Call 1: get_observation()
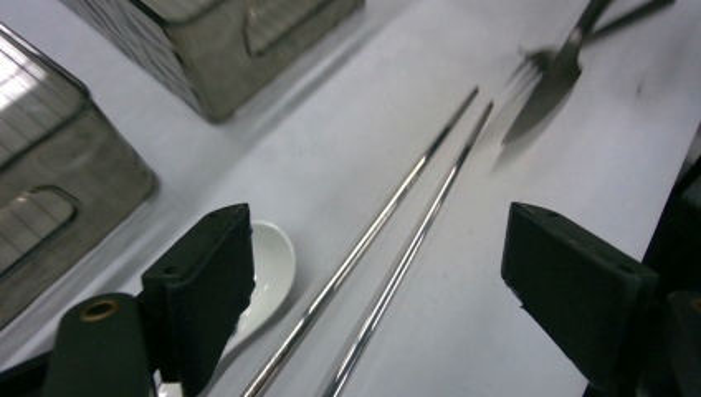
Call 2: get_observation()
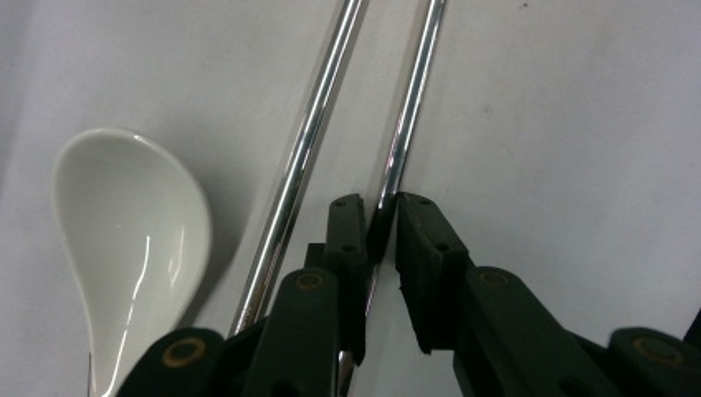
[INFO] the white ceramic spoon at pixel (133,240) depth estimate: 10.9 centimeters
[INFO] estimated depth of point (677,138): 10.3 centimeters
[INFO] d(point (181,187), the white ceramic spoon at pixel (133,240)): 3.1 centimeters
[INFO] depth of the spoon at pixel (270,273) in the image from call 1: 18.3 centimeters
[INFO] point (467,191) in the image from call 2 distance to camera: 10.6 centimeters
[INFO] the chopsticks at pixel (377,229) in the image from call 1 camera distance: 20.2 centimeters
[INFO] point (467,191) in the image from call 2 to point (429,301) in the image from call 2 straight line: 4.5 centimeters
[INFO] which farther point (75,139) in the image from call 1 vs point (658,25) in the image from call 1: Point (658,25) in the image from call 1
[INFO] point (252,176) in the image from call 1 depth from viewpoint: 20.7 centimeters
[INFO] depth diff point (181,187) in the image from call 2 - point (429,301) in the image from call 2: 2.2 centimeters
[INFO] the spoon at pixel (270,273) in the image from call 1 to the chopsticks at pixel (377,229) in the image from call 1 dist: 6.3 centimeters
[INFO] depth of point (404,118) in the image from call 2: 10.4 centimeters
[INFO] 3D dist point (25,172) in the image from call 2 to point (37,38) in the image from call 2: 3.9 centimeters
